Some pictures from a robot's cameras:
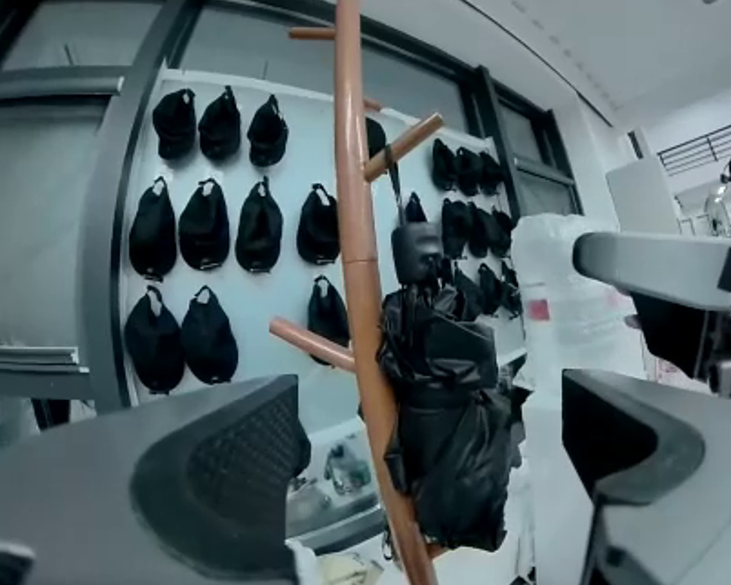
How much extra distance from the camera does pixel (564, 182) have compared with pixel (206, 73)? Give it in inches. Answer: by 30.9 inches
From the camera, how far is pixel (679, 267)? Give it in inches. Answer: Approximately 2.7 inches.
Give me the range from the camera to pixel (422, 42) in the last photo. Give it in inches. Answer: About 44.3 inches from the camera.
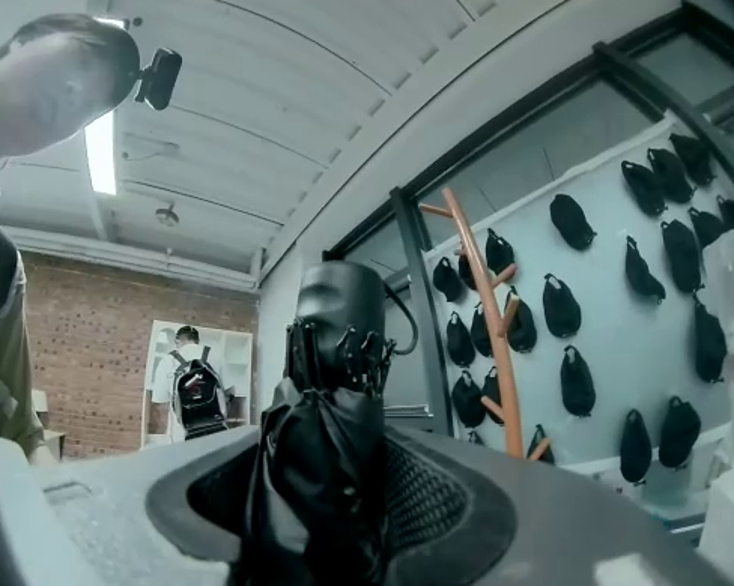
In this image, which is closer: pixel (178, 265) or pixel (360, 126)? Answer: The nearer one is pixel (360, 126).
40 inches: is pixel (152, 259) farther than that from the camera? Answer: yes
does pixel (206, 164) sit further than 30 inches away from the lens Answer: yes
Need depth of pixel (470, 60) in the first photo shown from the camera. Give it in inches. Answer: Roughly 48.5 inches.
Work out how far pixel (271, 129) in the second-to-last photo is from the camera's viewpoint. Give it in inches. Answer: 31.1 inches from the camera.
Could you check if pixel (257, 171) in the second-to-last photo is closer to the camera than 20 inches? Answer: no
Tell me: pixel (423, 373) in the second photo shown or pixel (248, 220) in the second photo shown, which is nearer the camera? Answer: Pixel (423, 373) in the second photo shown, it seems.
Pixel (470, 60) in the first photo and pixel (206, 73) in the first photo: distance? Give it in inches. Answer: It's about 57.6 inches.
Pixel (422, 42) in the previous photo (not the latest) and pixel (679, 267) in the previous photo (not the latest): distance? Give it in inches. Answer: Straight line: 68.5 inches.
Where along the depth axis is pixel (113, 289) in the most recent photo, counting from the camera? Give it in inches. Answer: Depth: 59.4 inches.
